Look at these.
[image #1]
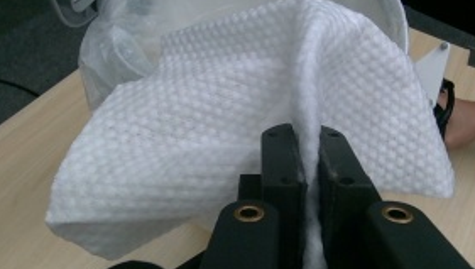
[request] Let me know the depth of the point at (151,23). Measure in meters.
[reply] approx. 0.274 metres
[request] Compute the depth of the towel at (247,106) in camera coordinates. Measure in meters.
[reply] approx. 0.146 metres
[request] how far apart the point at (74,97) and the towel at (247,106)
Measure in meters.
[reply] approx. 0.466 metres
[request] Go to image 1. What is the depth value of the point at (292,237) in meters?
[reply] approx. 0.080 metres
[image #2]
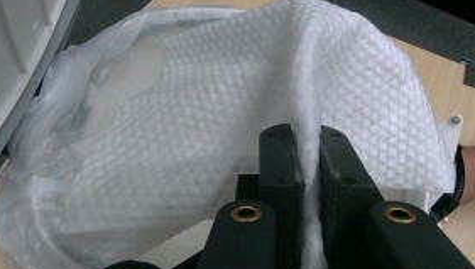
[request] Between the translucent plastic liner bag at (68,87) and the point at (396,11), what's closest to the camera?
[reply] the translucent plastic liner bag at (68,87)
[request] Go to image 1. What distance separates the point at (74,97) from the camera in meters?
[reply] approx. 0.546 metres
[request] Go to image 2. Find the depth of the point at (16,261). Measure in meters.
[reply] approx. 0.178 metres
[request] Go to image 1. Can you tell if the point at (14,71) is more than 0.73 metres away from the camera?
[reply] yes
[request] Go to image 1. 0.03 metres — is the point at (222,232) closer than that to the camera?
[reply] no
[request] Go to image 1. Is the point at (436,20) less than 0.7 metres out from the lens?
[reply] no
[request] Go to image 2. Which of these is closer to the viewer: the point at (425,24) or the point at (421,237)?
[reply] the point at (421,237)
